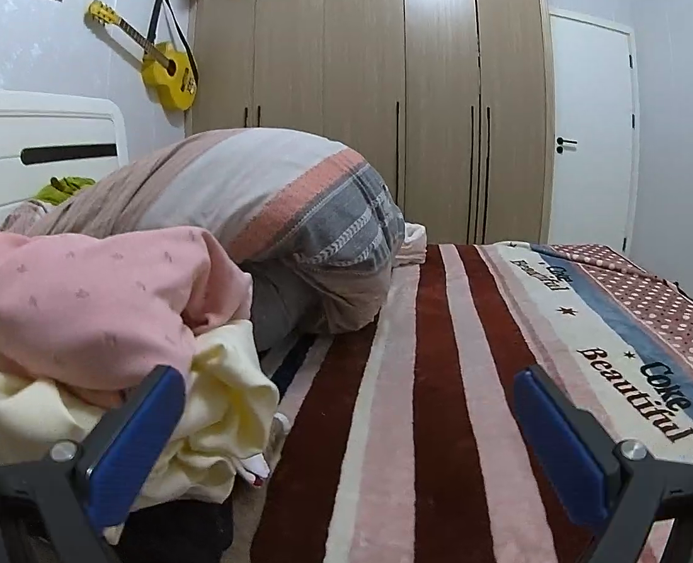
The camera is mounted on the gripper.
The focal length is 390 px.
Between the point at (595,43) and the point at (506,548), the greater distance from the camera belongs to the point at (595,43).
The matt wood-grain wardrobe at (401,82) appears at a camera distance of 189.9 centimeters.
The difference in camera distance, the point at (419,234) minus the point at (211,190), is 63.9 centimeters.
The point at (69,50) is at a depth of 106.3 centimeters.
The scene depth at the point at (41,80) is 97.0 centimeters.
